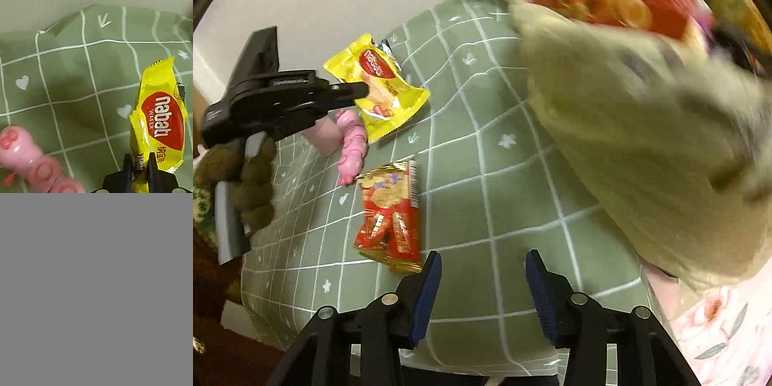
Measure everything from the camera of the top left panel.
Q1. Would the yellow wafer wrapper seen at (163, 117) be farther from the viewpoint than the green checked tablecloth seen at (52, 94)?
A1. no

Q2. Tell me how far into the scene the pink caterpillar toy seen at (35, 164) sits, measured from the camera. (in cm)
A2. 13.2 centimetres

Q3. What's the camera depth reading for the point at (184, 11)? (in cm)
A3. 24.0 centimetres

Q4. Quick one: depth of the point at (48, 132)? (in cm)
A4. 16.7 centimetres

Q5. Between the point at (11, 187) and the point at (188, 162), which is further from where the shot was taken?
A5. the point at (188, 162)

Q6. Which is farther from the spot the photo was taken from, the point at (78, 129) or the point at (58, 190)?
A6. the point at (78, 129)

